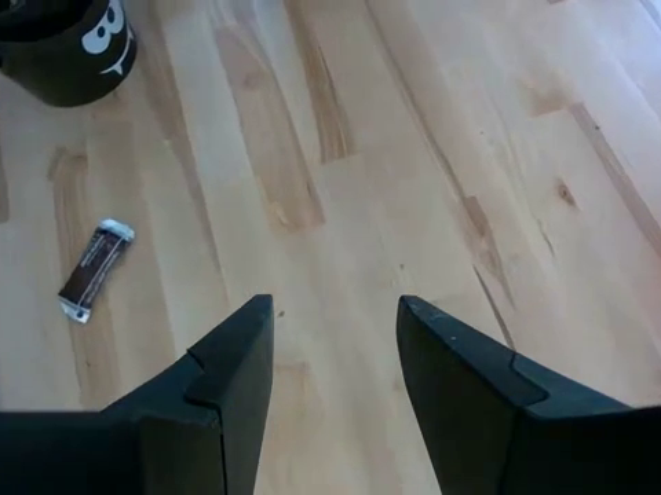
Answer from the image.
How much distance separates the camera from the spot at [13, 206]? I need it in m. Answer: 0.363 m
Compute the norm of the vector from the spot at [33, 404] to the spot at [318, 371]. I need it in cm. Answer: 21.0 cm
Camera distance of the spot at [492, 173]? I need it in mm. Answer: 347 mm
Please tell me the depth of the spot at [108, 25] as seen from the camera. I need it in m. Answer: 0.351 m
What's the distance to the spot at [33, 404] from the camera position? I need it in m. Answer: 0.311 m
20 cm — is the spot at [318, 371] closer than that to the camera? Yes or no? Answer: no
